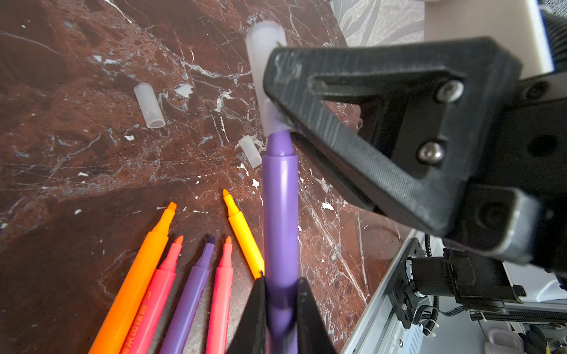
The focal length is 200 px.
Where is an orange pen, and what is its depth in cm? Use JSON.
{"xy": [109, 341], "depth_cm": 12.1}
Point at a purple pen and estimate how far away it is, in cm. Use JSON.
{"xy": [182, 321], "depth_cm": 14.7}
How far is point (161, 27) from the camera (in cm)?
22.4
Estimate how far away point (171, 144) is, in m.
0.192
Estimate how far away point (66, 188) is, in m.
0.138
